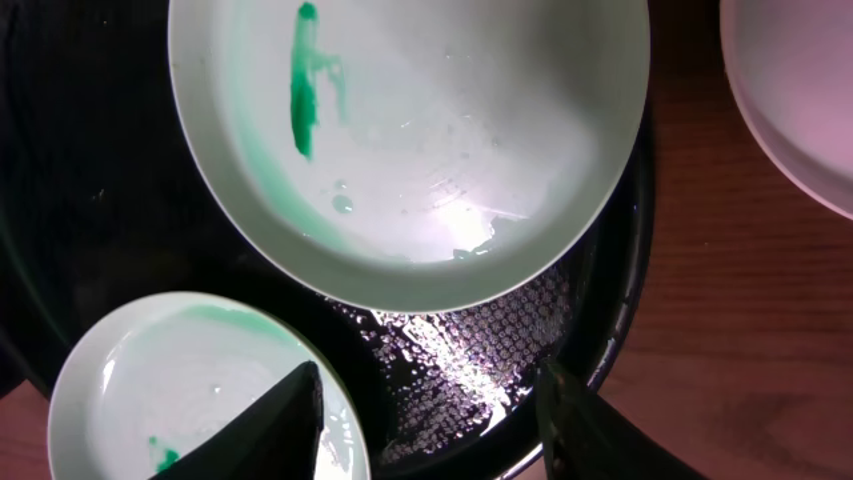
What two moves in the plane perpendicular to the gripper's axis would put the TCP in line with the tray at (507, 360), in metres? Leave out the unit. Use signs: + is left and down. [-0.04, 0.07]
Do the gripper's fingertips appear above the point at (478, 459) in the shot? yes
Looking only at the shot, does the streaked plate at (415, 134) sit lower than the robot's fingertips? no
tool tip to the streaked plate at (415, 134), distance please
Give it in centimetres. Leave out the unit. 12
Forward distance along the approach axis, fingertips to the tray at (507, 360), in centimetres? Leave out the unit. 10
